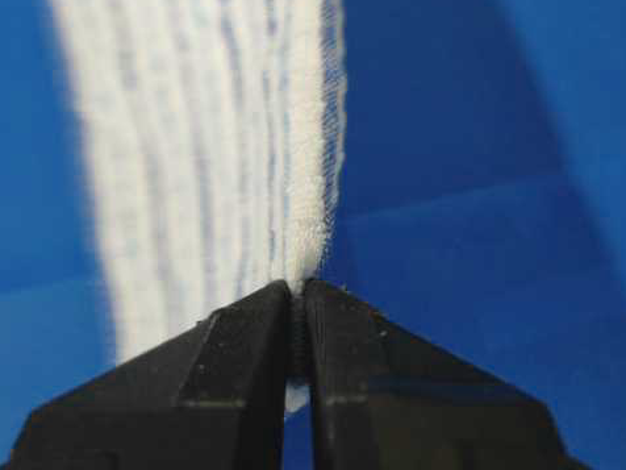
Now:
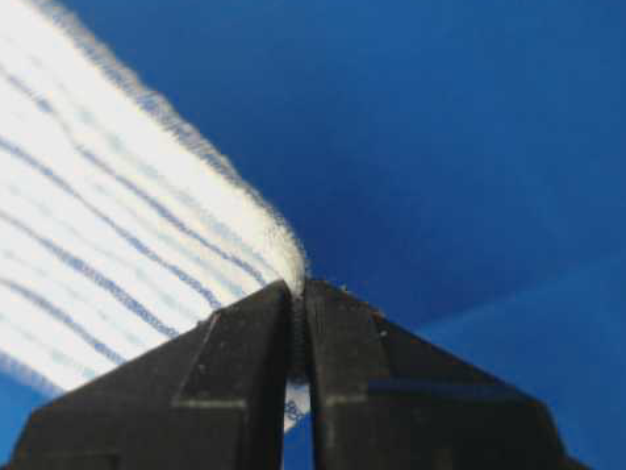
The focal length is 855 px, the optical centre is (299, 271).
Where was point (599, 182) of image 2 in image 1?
out of view
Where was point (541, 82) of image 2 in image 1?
out of view
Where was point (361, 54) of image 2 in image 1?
out of view
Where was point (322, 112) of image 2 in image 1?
out of view
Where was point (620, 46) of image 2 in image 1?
out of view
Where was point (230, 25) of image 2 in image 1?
out of view
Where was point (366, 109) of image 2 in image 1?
out of view
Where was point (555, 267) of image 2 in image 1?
out of view
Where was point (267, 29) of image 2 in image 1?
out of view
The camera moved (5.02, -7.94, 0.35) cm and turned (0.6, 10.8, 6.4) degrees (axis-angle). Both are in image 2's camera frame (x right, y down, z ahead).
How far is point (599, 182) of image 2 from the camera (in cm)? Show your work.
Match in image 1: out of view, so can't triangulate
Estimated depth ≈ 33.5 cm
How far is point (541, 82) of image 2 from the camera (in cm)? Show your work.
Match in image 1: out of view, so can't triangulate
Estimated depth ≈ 35.2 cm
